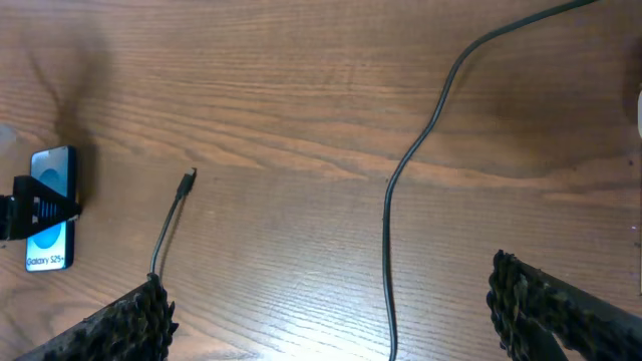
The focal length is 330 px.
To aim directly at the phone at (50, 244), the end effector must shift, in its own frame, down.
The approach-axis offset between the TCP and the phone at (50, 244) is 25.3 centimeters.
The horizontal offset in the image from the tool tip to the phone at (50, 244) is 33.1 centimeters left.
